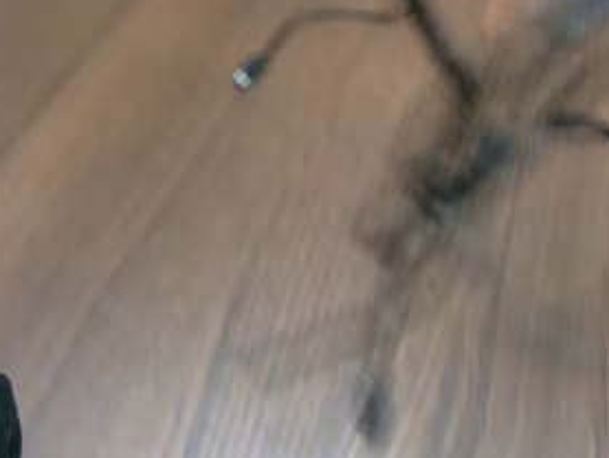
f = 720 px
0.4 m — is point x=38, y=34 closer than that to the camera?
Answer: no
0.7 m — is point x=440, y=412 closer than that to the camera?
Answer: yes
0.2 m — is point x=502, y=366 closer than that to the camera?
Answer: no
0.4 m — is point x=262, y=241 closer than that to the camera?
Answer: no
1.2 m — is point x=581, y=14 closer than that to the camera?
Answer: yes
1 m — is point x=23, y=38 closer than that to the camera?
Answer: yes
